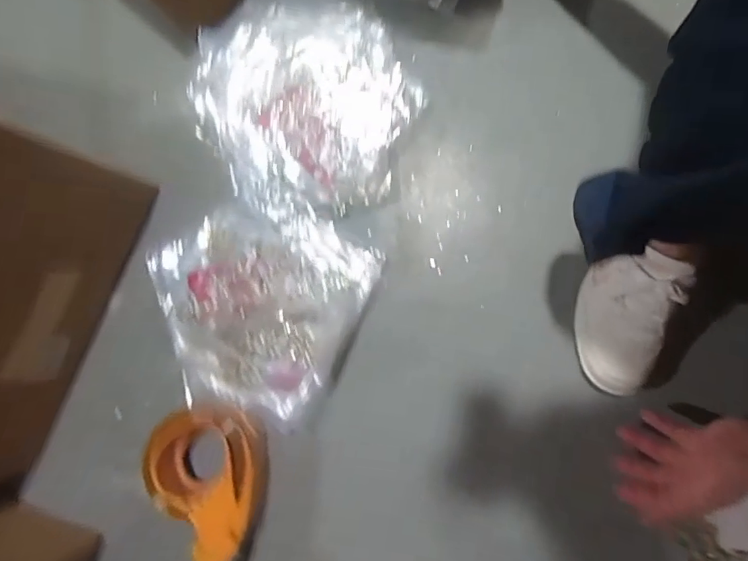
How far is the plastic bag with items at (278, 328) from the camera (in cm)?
57.0
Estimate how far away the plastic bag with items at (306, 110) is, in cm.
61.8
